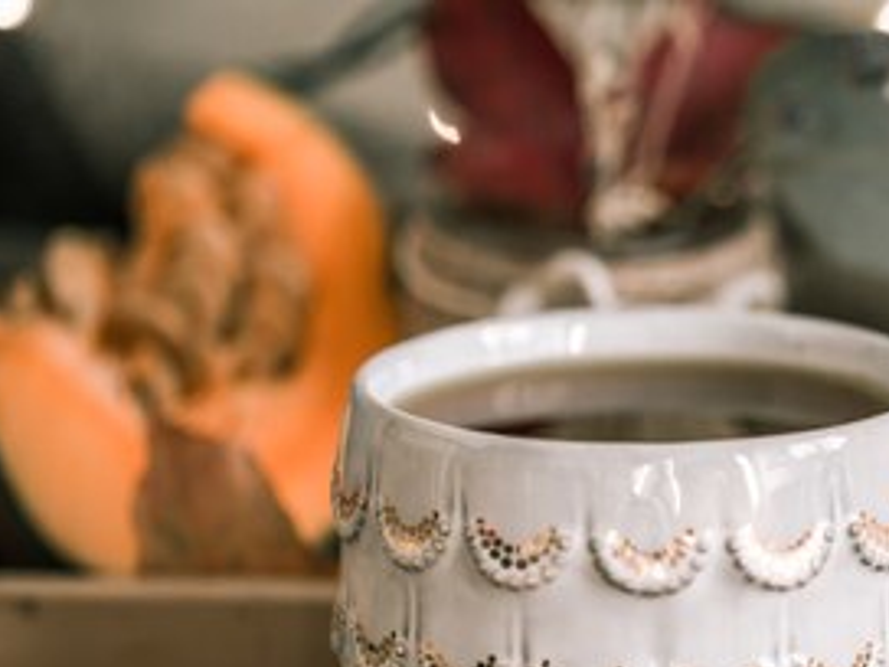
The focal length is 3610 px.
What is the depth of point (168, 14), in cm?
77.9
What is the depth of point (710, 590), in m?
0.51
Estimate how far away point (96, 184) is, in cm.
79.4
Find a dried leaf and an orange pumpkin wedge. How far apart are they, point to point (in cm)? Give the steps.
Dried leaf: at (214, 511), depth ≈ 63.3 cm
Orange pumpkin wedge: at (89, 387), depth ≈ 65.3 cm
Offset in the image plane ≈ 3.4 cm
Depth offset = 65.3 - 63.3 = 2.0 cm
Distance = √(offset in the image plane² + depth offset²) = √(3.4² + 2.0²) = 3.9 cm
